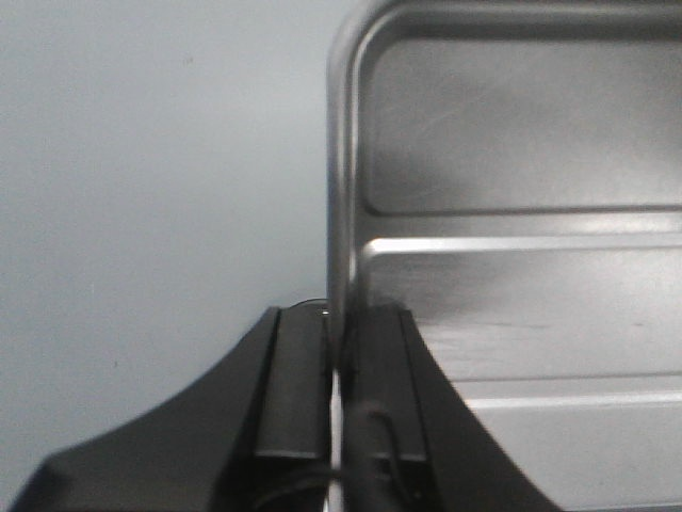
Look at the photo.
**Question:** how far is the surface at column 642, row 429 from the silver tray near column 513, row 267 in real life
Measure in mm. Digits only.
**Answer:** 66

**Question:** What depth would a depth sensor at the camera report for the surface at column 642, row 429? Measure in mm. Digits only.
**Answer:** 150

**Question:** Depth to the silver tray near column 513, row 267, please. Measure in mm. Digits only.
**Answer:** 133

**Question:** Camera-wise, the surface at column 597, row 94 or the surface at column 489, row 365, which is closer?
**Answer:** surface at column 597, row 94

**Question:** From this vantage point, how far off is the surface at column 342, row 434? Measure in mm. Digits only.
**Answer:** 74

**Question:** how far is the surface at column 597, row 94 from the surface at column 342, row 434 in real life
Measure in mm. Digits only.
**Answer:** 91

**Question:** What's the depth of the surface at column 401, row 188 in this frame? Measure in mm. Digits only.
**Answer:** 116

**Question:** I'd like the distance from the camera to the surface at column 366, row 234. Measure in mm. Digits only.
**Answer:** 118

